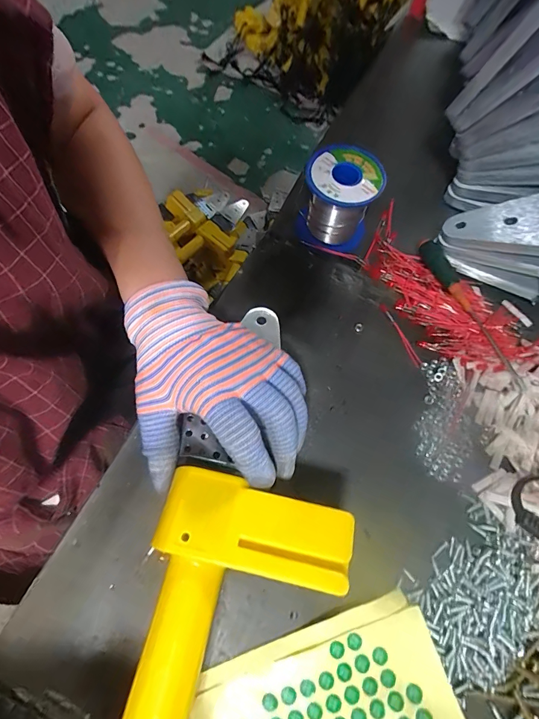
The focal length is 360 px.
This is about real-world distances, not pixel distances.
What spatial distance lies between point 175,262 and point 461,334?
248 millimetres

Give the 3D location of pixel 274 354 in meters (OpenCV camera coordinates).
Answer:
(0.004, -0.003, 0.250)

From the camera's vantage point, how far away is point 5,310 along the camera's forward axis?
19.9cm

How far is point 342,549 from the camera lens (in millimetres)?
198

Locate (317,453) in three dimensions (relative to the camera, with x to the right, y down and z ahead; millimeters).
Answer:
(36, 71, 270)

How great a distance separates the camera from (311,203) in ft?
1.05

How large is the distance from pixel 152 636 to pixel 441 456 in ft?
0.73

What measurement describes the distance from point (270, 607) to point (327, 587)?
6.8cm

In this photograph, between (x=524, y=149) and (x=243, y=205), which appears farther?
(x=243, y=205)

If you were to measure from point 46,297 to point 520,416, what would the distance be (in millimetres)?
351

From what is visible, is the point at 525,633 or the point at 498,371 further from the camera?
the point at 498,371

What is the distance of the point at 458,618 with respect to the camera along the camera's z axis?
9.04 inches

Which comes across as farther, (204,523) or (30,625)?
(30,625)

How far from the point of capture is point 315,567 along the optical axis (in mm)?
193

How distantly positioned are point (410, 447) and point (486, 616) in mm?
112

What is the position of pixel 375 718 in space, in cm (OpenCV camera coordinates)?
(6.3, 21.4, 21.2)

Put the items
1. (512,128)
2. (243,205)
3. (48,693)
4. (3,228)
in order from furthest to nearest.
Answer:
1. (243,205)
2. (512,128)
3. (48,693)
4. (3,228)

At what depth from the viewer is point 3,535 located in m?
0.28

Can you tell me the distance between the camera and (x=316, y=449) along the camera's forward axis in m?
0.27

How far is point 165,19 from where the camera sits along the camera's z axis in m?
2.08

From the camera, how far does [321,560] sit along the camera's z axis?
195 millimetres

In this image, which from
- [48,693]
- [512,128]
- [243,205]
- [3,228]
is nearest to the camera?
[3,228]

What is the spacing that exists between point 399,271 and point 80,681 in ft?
1.26
